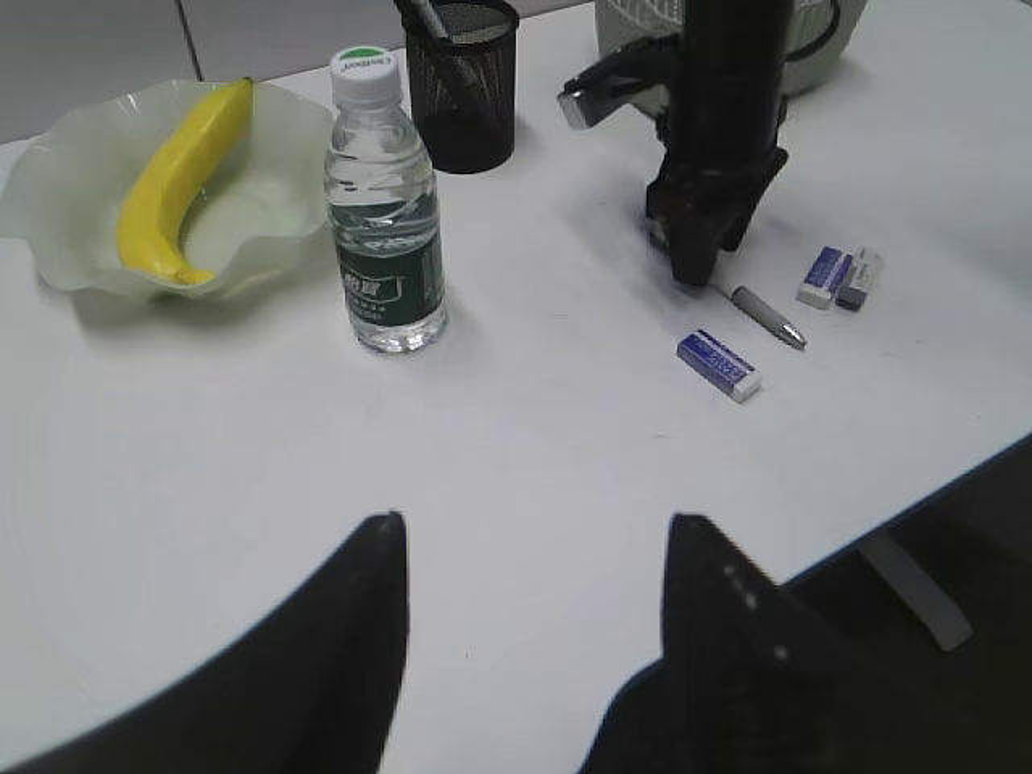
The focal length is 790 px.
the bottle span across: 5cm.
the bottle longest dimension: 17cm.
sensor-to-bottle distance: 39cm.
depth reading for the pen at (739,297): 51cm.
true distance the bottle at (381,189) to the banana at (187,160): 21cm.
